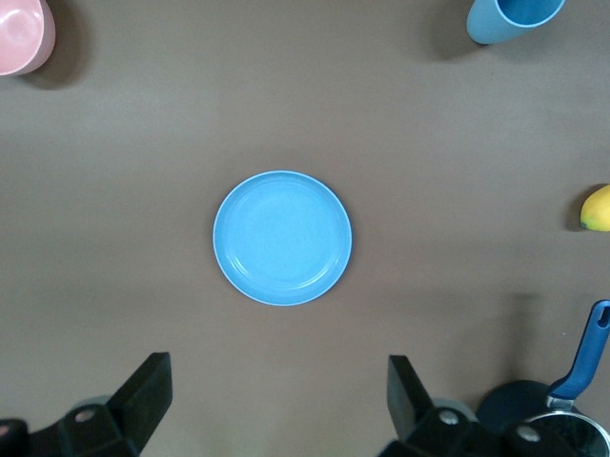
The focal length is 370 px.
> For this image, determine the depth of the spot at pixel (569, 184).
A. 77 cm B. 53 cm
B.
> Is it more than 100 cm from the camera to the blue plate at (282, 237)?
A. No B. Yes
A.
> Find the distance between the spot at pixel (45, 250) and the camera.
A. 56 cm B. 35 cm
A.
> Measure the blue plate at (282, 237) to the spot at pixel (508, 365), straight line.
A. 81 cm B. 160 cm C. 41 cm D. 21 cm
C.
> How far does the spot at pixel (398, 268) lie from the point of view of this shot?
A. 55 cm B. 98 cm
A.
